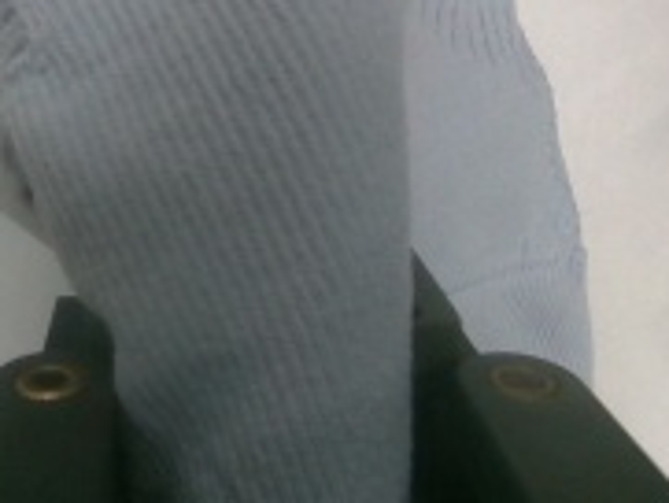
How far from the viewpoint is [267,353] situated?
71 mm

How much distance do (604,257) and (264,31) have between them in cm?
26.7

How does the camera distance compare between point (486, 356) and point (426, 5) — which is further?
point (426, 5)

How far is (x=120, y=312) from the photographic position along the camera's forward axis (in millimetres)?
73

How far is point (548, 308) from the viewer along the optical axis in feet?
0.49

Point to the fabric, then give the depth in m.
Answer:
[249, 223], 0.068 m

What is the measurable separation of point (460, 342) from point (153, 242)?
0.04m

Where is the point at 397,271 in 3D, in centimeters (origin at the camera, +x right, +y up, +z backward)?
(0.5, -0.2, -7.5)

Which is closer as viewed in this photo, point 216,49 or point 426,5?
point 216,49

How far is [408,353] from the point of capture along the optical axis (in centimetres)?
8.0

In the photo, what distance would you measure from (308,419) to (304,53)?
0.03 metres

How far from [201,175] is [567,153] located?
0.25 meters

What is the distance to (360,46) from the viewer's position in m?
0.07

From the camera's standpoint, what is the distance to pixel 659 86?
0.32m

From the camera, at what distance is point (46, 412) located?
0.224 feet

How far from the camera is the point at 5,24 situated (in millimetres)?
67

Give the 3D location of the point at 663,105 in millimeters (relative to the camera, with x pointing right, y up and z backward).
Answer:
(117, 54, -322)

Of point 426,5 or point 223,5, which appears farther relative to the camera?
point 426,5
